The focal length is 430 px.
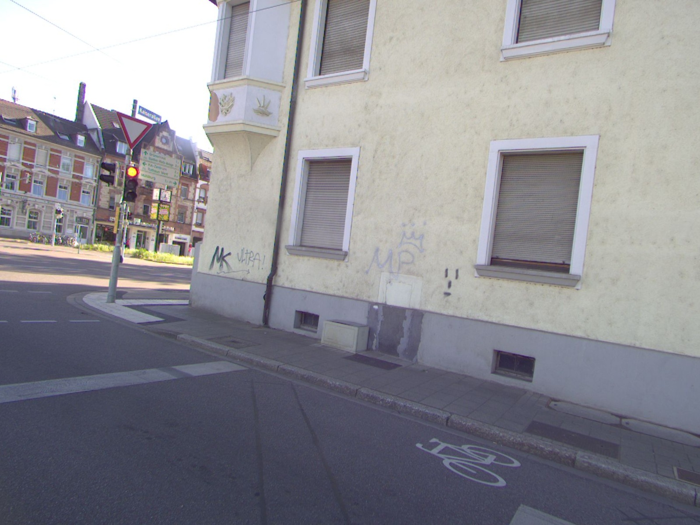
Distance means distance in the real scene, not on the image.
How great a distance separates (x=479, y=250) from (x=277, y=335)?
4043 mm

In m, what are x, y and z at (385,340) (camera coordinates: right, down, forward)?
(0.62, 1.31, 7.46)

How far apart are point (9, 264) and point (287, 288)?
13.9 m

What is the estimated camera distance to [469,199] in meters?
6.90

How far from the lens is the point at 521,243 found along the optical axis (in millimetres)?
6550

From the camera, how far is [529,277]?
6.19 m

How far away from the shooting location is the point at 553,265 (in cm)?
630

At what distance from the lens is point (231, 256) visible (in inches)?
392

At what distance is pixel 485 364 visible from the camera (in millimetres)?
6463

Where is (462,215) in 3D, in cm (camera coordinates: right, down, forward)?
(183, -73, 695)

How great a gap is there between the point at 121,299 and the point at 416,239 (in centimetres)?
802

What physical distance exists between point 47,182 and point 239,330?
55529mm

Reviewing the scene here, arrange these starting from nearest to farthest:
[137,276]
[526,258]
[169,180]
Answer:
[526,258] < [169,180] < [137,276]

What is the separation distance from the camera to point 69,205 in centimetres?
5400

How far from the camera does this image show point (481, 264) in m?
6.71

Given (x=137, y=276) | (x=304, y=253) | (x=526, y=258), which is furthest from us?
(x=137, y=276)

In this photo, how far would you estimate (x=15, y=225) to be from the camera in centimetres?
5002

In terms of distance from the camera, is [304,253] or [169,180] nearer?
[304,253]

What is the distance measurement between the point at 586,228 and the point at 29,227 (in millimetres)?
64452

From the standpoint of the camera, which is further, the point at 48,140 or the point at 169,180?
the point at 48,140

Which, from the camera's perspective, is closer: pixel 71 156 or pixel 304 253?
pixel 304 253

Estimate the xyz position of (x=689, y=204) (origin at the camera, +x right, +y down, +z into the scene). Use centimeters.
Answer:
(432, -71, 528)

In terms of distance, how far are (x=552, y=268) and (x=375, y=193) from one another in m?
3.30
